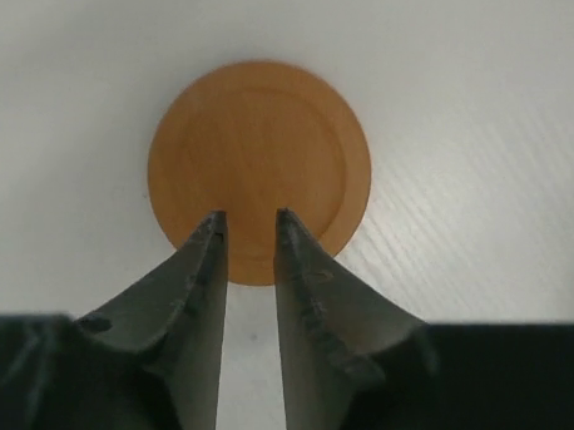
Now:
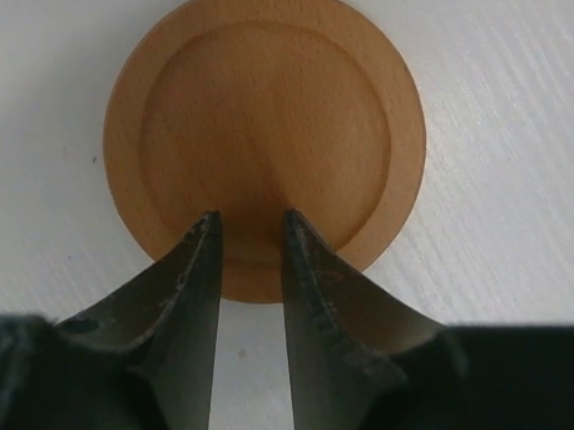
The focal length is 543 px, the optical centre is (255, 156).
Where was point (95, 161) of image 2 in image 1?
[143, 192]
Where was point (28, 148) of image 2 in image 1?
[95, 185]
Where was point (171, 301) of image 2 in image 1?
on the gripper
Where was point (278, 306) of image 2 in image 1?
[273, 301]
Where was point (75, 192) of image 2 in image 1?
[129, 216]
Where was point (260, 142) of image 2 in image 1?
[259, 172]
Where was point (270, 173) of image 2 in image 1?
[268, 193]
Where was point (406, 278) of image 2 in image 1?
[373, 270]
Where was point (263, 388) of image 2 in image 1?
[271, 362]
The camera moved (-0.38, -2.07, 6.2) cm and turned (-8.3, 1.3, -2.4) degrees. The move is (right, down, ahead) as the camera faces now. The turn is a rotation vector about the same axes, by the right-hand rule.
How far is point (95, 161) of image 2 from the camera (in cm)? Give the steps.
Same point in image 1: (143, 192)
Lens distortion: small
Corrected for the turn = (143, 192) rotated by (8.3, -1.3, 2.4) degrees = (130, 108)
Disparity in y = 108 - 161 = -53 px
Pixels from centre = 108 - 156 = -48 px
Depth = (focal length · move down - pixels from centre · move ahead) / disparity = (543 · (-2.07) - (-48) · 6.2) / (-53) = (-1124.01 - (-297.6)) / (-53) = -826.41 / (-53) = 15.6 cm
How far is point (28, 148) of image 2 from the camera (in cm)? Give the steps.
Same point in image 1: (95, 185)
Lens distortion: small
Corrected for the turn = (95, 185) rotated by (8.3, -1.3, 2.4) degrees = (81, 99)
Disparity in x = 81 - 28 = 53 px
Pixels from centre = 81 - 255 = -174 px
Depth = (focal length · move right - pixels from centre · move ahead) / disparity = (543 · (-0.38) - (-174) · 6.2) / 53 = (-206.34 - (-1078.8)) / 53 = 872.46 / 53 = 16.5 cm
